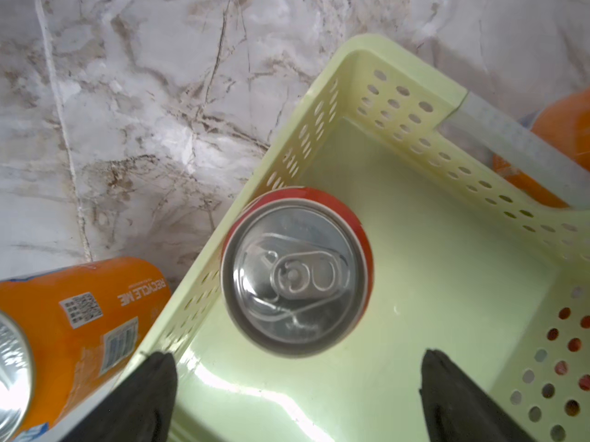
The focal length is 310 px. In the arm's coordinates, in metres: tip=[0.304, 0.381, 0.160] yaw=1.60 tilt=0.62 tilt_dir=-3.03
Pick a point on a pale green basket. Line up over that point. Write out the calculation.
Pale green basket: at (485, 280)
Going straight down, the gripper lands at: (303, 349)
Offset right in the picture ≈ 0.125 m
Offset up in the picture ≈ 0.011 m
Picture right, in the arm's axes = (cos(yaw), sin(yaw)) = (cos(1.60), sin(1.60)) = (-0.029, 1.000)
Picture up, in the arm's axes = (-sin(yaw), cos(yaw)) = (-1.000, -0.029)
Move = offset right × picture right + offset up × picture up = 0.125 × (-0.029, 1.000) + 0.011 × (-1.000, -0.029) = (-0.015, 0.125) m
Target = tip + move = (0.304, 0.381) + (-0.015, 0.125) = (0.289, 0.506) m
Length of the move = √((-0.015)² + 0.125²) = 0.126 m
Lined up before the move (within 0.02 m)? 0.126 ≥ 0.02, so no
